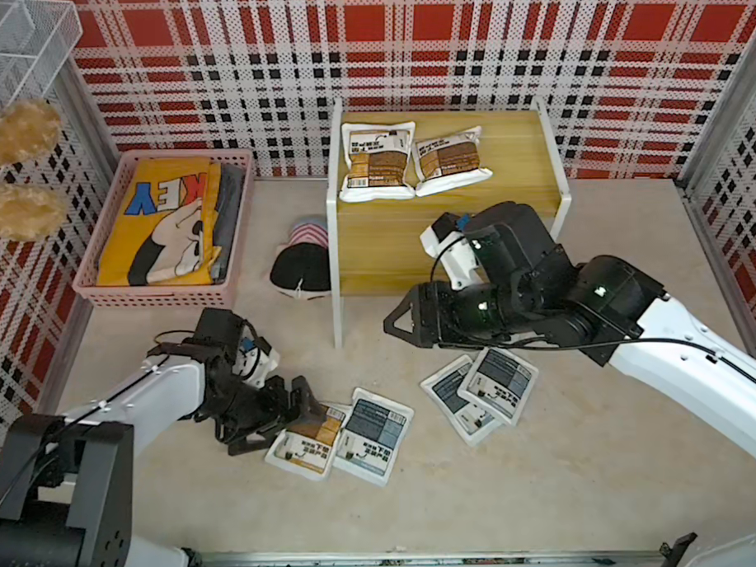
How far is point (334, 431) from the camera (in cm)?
88.6
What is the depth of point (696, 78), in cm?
109.4
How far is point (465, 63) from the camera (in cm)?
108.7
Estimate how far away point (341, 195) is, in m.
0.75
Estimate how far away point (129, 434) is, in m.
0.47
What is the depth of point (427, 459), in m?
0.88
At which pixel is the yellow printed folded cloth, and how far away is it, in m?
(165, 229), 1.068 m
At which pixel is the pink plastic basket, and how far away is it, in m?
(171, 229), 1.069 m
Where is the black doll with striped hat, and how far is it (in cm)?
(306, 280), 98.5 cm
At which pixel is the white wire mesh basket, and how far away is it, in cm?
(16, 53), 79.2 cm
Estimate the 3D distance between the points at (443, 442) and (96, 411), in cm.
54.1
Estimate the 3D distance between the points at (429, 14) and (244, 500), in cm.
80.2
